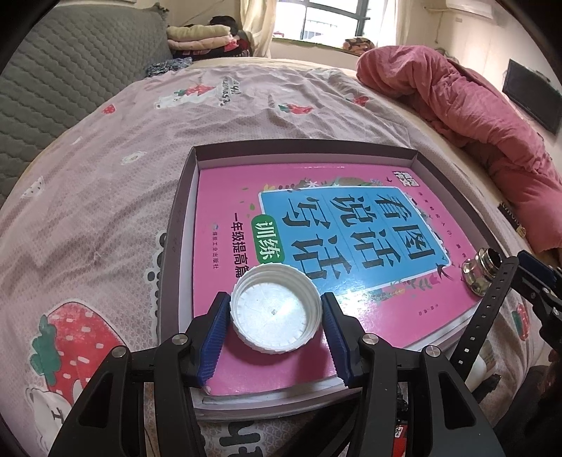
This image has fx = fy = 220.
1. Pixel <132, 167> is how far from the camera?
roughly 21.2 cm
2. For my depth test, please say which of pixel <333, 355> and pixel <444, 195> is the farther object.
pixel <444, 195>
3. Estimate depth: pixel <171, 192>.
roughly 19.1 cm
4. At what distance from the camera does pixel <240, 268> appear?
roughly 14.5 cm
5. dist pixel <333, 355> to pixel <444, 195>?
roughly 25.5 cm
6. Depth estimate for pixel <420, 261>, please.
roughly 15.9 cm
